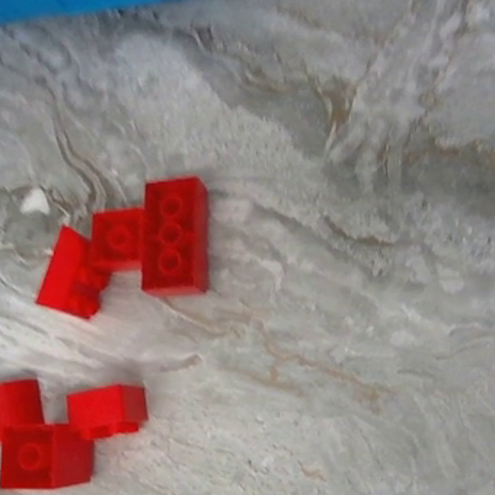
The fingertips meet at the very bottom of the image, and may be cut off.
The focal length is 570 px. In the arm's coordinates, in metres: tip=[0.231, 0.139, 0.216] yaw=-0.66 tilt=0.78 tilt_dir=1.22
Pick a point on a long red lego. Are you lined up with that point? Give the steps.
Long red lego: pixel (0, 405)
Spot straight below the gripper: (350, 461)
Error right in the picture ≈ -0.190 m
Error up in the picture ≈ 0.032 m
Picture right, in the arm's axes = (cos(yaw), sin(yaw)) = (cos(-0.66), sin(-0.66)) = (0.790, -0.613)
Picture up, in the arm's axes = (-sin(yaw), cos(yaw)) = (0.613, 0.790)
Move = error right × picture right + error up × picture up = -0.190 × (0.790, -0.613) + 0.032 × (0.613, 0.790) = (-0.130, 0.142) m
New position = tip + move = (0.231, 0.139) + (-0.130, 0.142) = (0.101, 0.281) m
Distance to move = √((-0.130)² + 0.142²) = 0.193 m
Lined up (within 0.02 m)? 0.193 ≥ 0.02, so no
